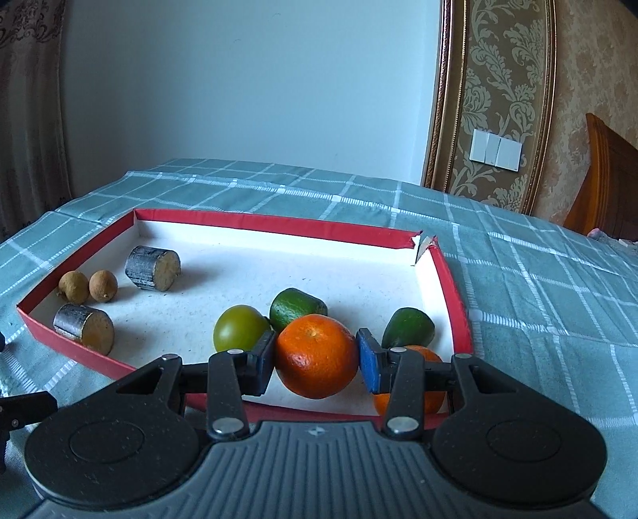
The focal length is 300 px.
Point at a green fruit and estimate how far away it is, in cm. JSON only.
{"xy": [410, 327], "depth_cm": 17.2}
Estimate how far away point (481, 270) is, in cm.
28.9
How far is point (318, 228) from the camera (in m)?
0.274
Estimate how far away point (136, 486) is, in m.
0.033
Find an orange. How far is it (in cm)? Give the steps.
Pixel: (315, 352)
Endpoints: (277, 369), (355, 343)
Span in pixels = √((355 − 277)² + (369 − 343)²) = 82 px
Actual span ≈ 3.3 cm
Depth = focal length × actual span ÷ span in pixels = 300 × 3.3 ÷ 82 = 12.1 cm
